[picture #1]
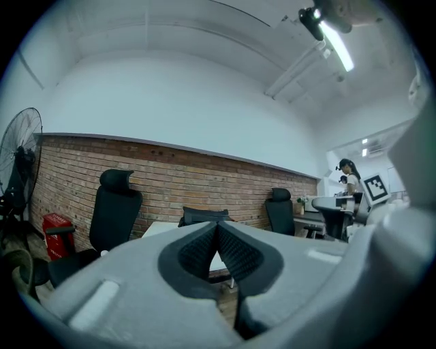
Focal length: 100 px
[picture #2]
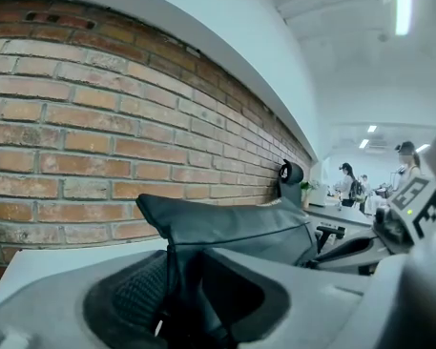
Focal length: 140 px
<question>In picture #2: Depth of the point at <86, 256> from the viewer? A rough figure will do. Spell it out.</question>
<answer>Twenty-three centimetres</answer>
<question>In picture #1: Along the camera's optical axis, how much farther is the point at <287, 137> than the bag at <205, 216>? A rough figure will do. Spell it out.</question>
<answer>Eighty-two centimetres</answer>
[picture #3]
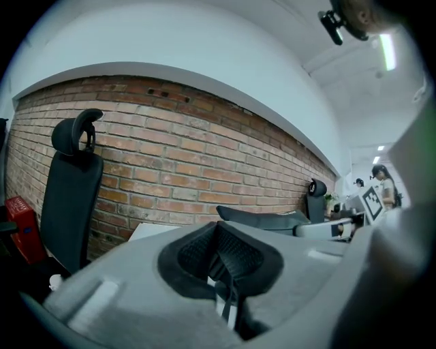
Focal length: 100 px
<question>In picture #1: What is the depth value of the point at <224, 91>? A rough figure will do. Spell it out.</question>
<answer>One hundred ten centimetres</answer>
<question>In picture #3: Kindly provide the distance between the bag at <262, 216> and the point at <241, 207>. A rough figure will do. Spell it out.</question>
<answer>Thirty-five centimetres</answer>
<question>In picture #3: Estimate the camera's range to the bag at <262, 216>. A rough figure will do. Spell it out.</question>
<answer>Twenty-three centimetres</answer>
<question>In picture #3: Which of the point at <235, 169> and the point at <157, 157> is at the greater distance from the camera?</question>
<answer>The point at <235, 169></answer>
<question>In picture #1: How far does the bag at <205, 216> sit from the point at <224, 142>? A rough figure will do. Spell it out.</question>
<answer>Sixty-nine centimetres</answer>
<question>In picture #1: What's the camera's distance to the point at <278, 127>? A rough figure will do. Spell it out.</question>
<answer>One hundred thirty-seven centimetres</answer>
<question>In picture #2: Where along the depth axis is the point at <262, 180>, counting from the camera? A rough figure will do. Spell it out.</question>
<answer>Ninety-two centimetres</answer>
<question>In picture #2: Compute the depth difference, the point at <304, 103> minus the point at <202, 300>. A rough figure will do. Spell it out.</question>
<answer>One hundred eighteen centimetres</answer>
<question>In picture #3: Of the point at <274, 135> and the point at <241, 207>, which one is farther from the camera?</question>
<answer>The point at <274, 135></answer>
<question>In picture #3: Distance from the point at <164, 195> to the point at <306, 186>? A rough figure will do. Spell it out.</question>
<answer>One hundred twenty-four centimetres</answer>
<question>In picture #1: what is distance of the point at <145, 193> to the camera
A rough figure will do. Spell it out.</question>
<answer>Seventy-eight centimetres</answer>
